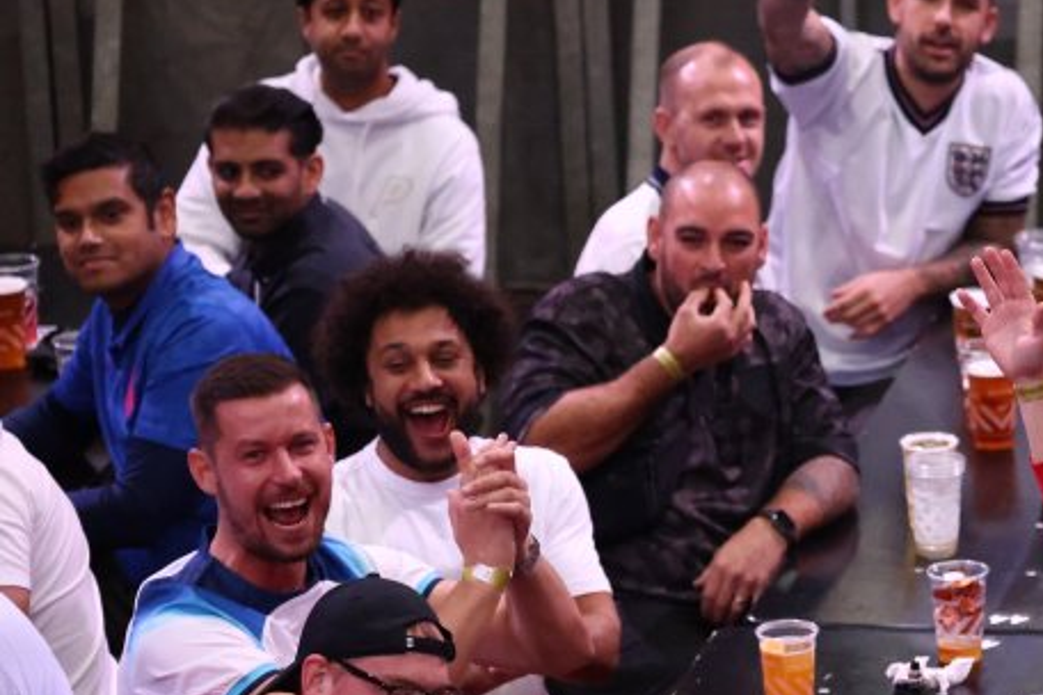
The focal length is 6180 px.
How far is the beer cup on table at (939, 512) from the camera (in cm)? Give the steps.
Opposite edges: (934, 449), (934, 562)
Physical span ≈ 24.7 cm
Apparent span = 562 - 449 = 113 px
Distance = focal length * physical span / apparent span = 6180 * 24.7 / 113 = 1350.8 cm
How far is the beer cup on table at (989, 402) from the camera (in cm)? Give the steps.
Opposite edges: (983, 351), (991, 453)
Physical span ≈ 24.2 cm
Apparent span = sqrt((991 - 983)^2 + (453 - 351)^2) = 102 px
Distance = focal length * physical span / apparent span = 6180 * 24.2 / 102 = 1466.2 cm
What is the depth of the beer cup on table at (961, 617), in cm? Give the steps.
Opposite edges: (956, 558), (962, 659)
Physical span ≈ 20.3 cm
Apparent span = sqrt((962 - 956)^2 + (659 - 558)^2) = 101 px
Distance = focal length * physical span / apparent span = 6180 * 20.3 / 101 = 1242.1 cm
